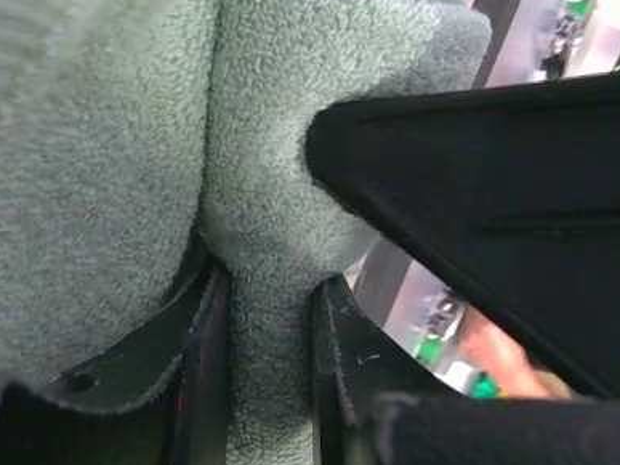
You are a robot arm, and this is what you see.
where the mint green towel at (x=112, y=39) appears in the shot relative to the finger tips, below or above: above
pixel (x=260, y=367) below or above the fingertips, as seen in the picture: below
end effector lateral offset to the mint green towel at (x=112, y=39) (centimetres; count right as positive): -2.2
